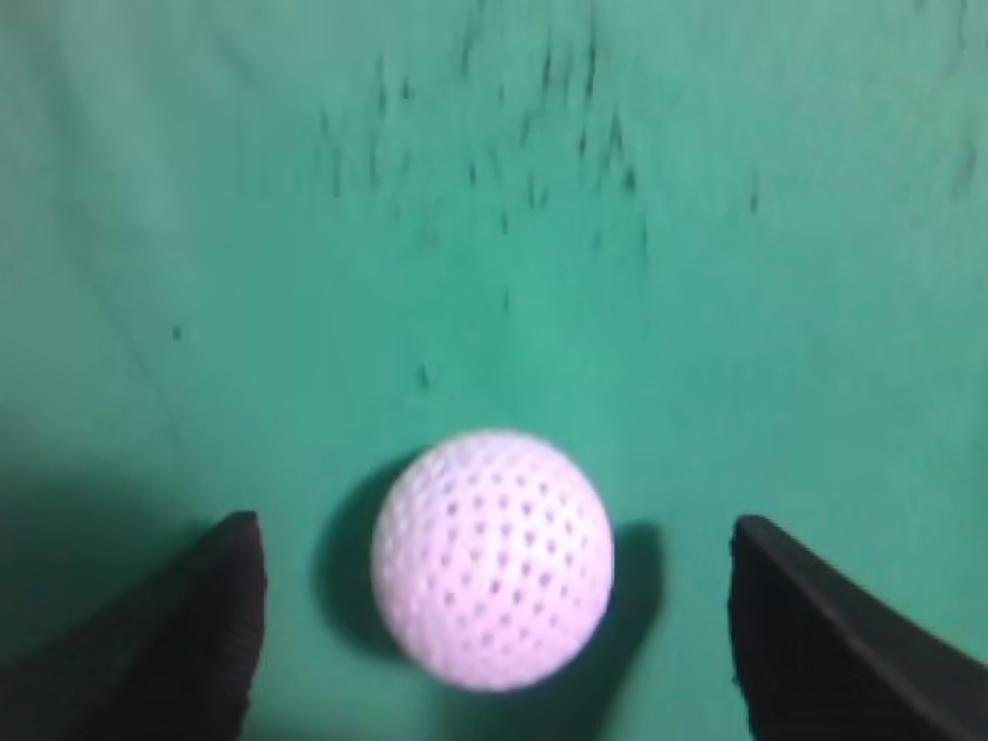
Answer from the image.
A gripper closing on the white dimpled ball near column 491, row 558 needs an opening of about 4 cm.
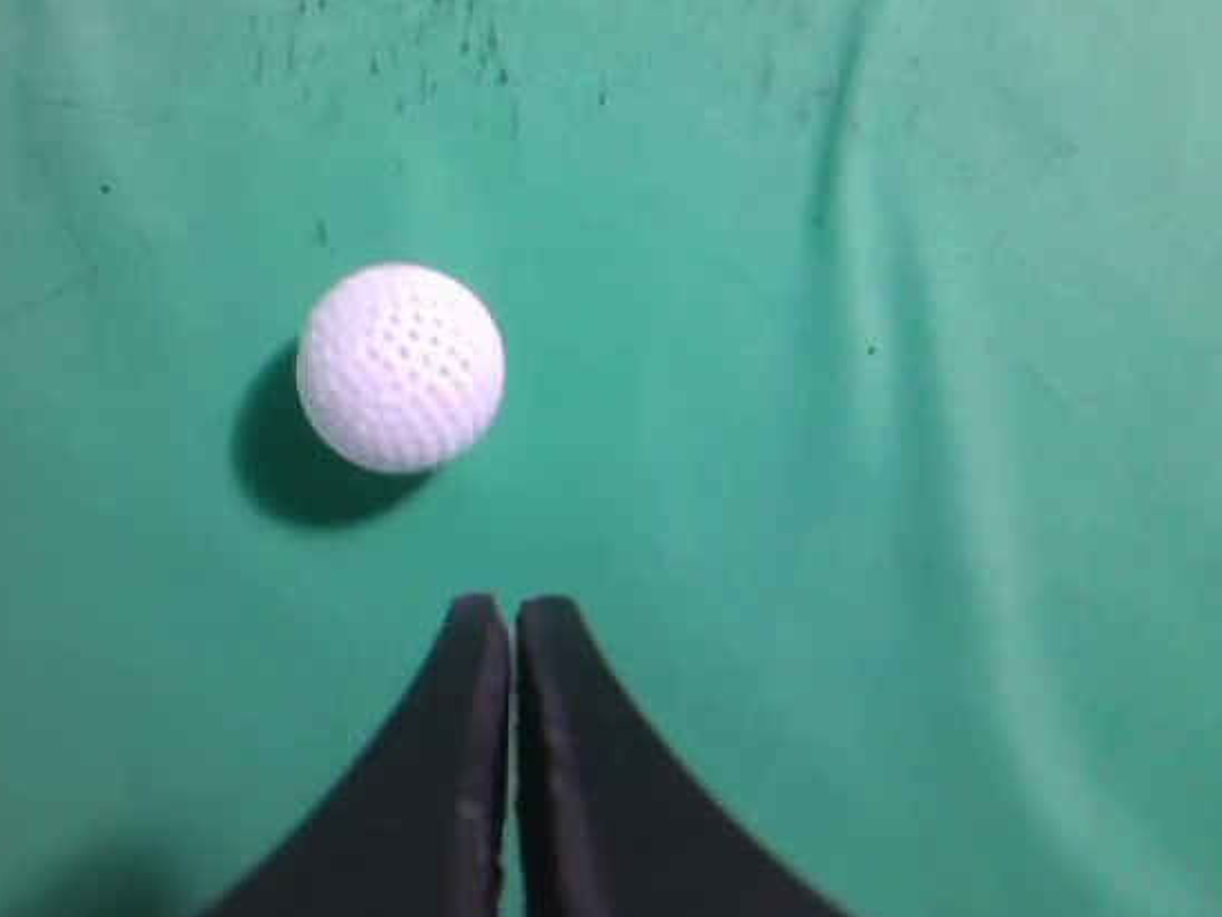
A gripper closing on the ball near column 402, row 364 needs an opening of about 4 cm.
